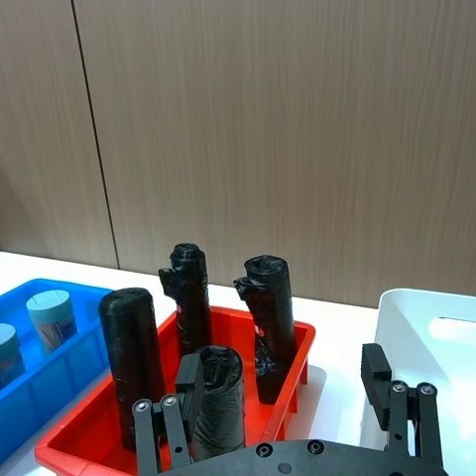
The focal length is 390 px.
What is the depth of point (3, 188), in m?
0.77
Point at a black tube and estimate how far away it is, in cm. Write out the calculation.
Position in the image: (128, 317)
Edges: (111, 371), (161, 364)
Size in the image = √((161 − 111)² + (371 − 364)²) = 50 px
True size ≈ 4.3 cm
Distance = focal length × true size / size in the image = 390 × 4.3 / 50 = 33.5 cm
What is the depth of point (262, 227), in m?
0.64
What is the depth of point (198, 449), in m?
0.25
